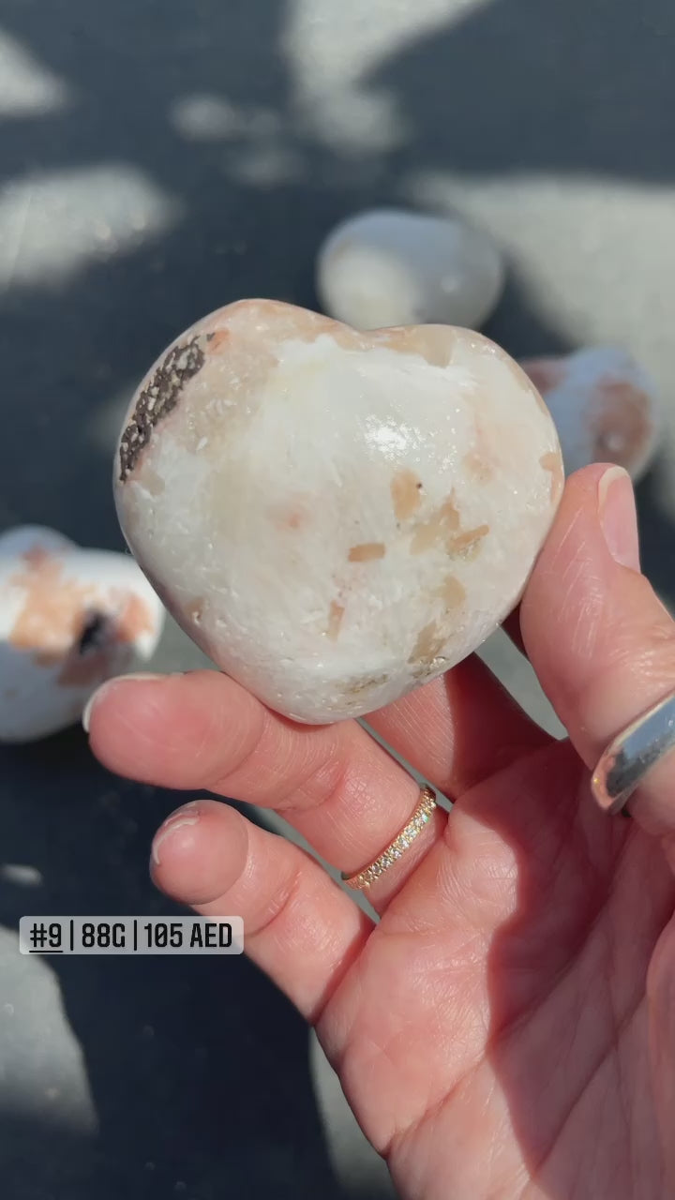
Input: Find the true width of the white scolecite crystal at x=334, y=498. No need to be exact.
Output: Roughly 5cm
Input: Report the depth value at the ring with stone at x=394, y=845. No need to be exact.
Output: Roughly 21cm
